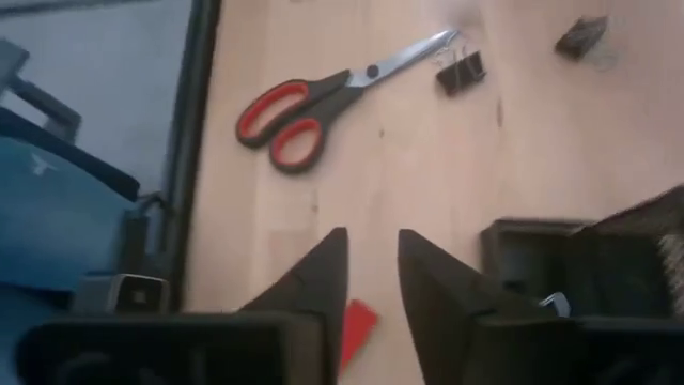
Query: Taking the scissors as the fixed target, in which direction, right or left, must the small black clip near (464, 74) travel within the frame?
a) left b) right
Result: a
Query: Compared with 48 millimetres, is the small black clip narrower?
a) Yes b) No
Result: a
